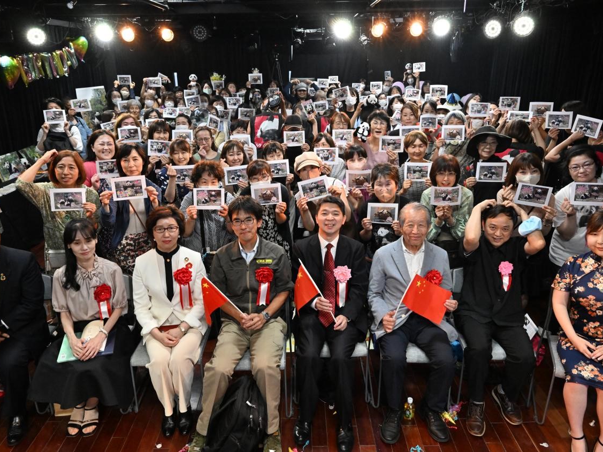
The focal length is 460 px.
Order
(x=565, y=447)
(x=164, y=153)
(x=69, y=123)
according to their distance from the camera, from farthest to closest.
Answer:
1. (x=69, y=123)
2. (x=164, y=153)
3. (x=565, y=447)

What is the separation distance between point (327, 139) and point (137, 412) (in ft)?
11.4

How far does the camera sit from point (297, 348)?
125 inches

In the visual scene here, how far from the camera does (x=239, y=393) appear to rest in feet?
9.57

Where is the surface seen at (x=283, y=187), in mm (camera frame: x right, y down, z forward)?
(-164, -349, 4127)

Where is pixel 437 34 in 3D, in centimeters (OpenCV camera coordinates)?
(327, -459, 1088)

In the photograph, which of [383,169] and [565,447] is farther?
[383,169]

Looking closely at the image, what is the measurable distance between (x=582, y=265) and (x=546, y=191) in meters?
0.74

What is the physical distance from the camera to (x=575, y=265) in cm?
302

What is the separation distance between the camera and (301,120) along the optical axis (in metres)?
6.56

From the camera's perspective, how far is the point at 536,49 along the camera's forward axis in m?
10.2

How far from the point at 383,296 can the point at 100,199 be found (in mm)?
2406

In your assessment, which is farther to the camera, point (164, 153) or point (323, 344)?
point (164, 153)

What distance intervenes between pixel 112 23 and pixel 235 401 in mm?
11899

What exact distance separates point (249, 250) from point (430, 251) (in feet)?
4.32

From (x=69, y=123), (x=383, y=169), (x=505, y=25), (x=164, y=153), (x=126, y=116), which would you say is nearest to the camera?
(x=383, y=169)

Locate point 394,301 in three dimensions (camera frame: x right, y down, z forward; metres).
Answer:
(0.68, 0.55, 3.30)

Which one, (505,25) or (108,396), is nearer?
(108,396)

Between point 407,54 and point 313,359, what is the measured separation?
14029mm

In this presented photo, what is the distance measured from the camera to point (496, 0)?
9.13 metres

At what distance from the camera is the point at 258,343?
3.13 meters

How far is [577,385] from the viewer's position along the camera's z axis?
9.40 ft

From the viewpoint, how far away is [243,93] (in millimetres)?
9896
